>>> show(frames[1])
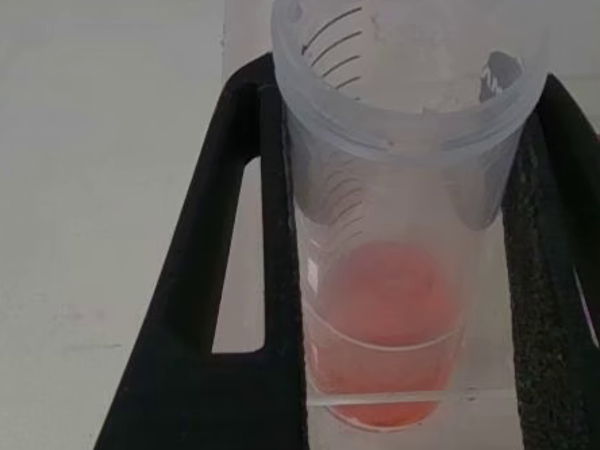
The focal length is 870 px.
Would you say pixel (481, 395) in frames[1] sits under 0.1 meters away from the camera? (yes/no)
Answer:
No.
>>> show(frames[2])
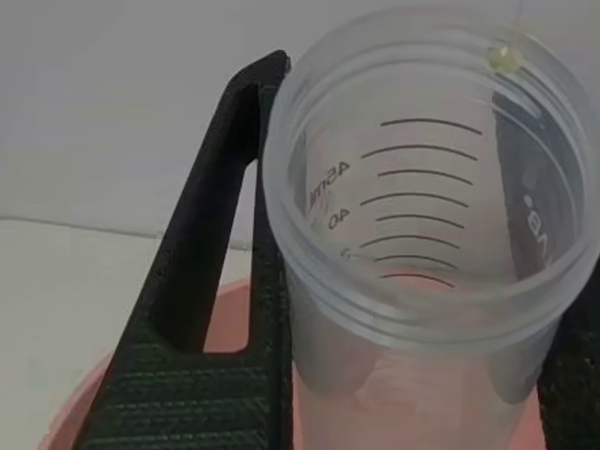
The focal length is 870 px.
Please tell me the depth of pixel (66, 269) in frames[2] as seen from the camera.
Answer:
About 0.352 meters.
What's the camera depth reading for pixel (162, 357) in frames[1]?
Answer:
About 0.082 meters.
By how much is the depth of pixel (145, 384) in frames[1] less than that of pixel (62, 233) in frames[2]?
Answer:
0.283 meters.
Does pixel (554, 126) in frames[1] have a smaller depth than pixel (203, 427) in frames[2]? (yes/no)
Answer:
No.
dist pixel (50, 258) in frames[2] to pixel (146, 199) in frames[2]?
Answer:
About 0.048 meters.
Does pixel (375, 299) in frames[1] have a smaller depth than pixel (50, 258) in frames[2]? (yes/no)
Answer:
Yes.
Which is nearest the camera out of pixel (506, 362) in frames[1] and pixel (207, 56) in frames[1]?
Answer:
Pixel (506, 362) in frames[1].
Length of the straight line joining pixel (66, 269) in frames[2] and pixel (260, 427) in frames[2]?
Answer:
About 0.291 meters.
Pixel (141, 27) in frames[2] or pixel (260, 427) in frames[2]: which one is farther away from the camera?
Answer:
Pixel (141, 27) in frames[2].
